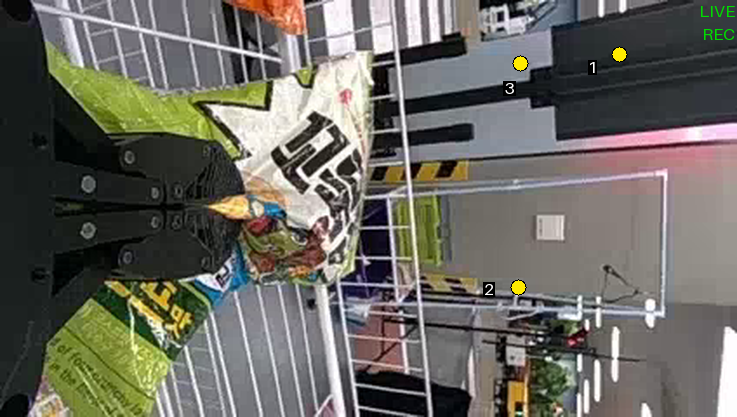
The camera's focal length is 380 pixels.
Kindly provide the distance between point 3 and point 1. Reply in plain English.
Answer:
Approximately 0.87 metres.
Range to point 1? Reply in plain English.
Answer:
I'd estimate 0.99 metres.
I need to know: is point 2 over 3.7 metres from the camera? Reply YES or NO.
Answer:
NO
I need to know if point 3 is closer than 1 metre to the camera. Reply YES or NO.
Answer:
NO
